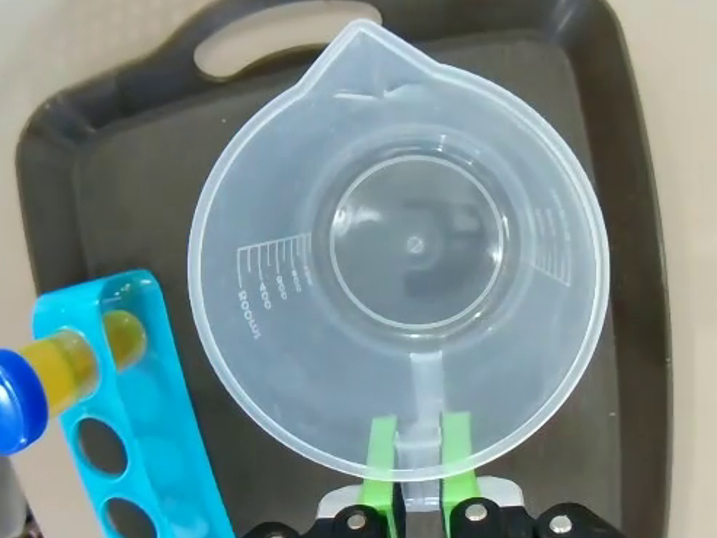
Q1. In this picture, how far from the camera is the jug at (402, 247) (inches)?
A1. About 8.3 inches

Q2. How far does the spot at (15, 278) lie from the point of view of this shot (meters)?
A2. About 0.260 meters

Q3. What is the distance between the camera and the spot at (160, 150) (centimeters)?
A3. About 24.1 centimeters

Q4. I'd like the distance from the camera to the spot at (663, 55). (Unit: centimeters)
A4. About 21.7 centimeters

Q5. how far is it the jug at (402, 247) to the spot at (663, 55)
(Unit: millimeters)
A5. About 165 millimeters

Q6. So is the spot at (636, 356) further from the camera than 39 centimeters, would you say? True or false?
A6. False

